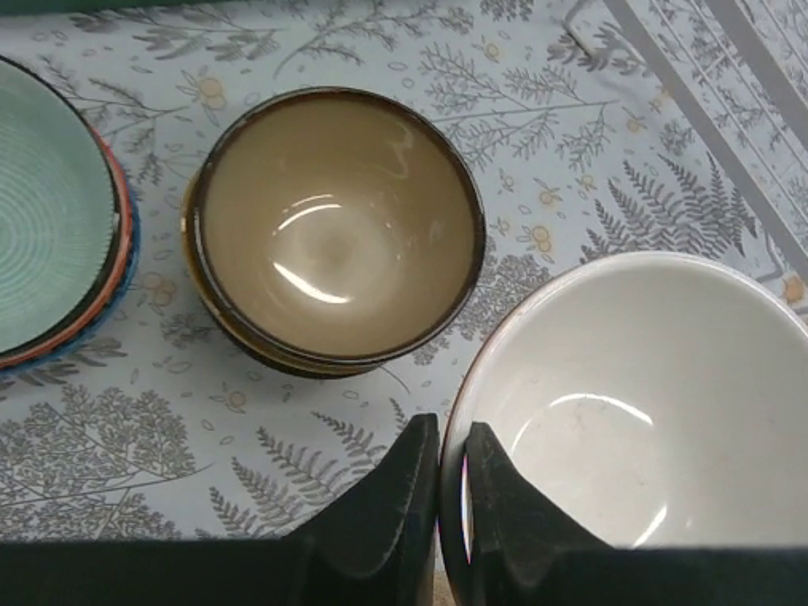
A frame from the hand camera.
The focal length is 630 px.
(1) Which half of the frame is the better place to drop a tool that must not touch the teal patterned bowl @ (40, 214), right or left?
Solution: Right
(2) If the picture stays fixed, which way must the frame move to put the teal patterned bowl @ (40, 214) in the centre, left or right?
Solution: Left
